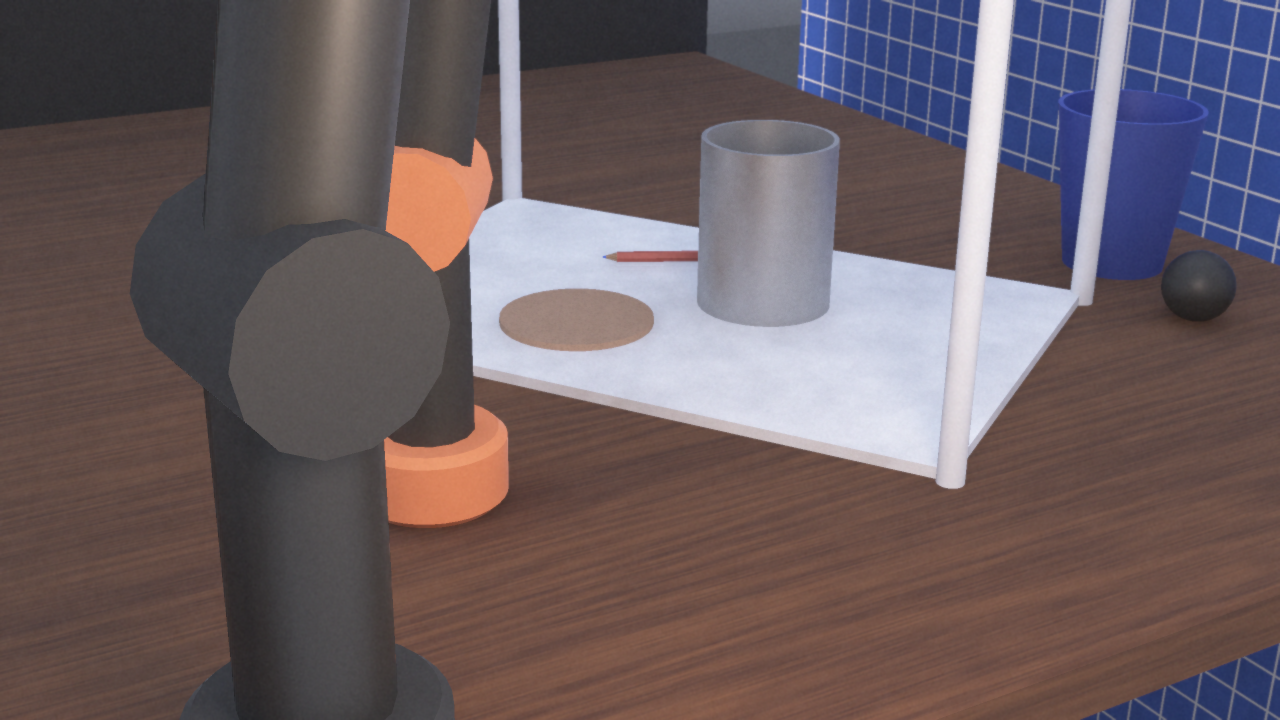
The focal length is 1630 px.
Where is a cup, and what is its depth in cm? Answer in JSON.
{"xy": [1132, 179], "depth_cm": 101.0}
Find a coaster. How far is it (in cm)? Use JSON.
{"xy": [576, 319], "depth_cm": 94.2}
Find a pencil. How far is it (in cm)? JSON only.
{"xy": [653, 256], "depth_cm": 104.3}
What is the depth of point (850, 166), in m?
1.278
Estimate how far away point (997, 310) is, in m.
0.975
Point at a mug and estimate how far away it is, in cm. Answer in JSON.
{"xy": [766, 222], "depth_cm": 92.1}
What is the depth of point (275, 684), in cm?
51.7
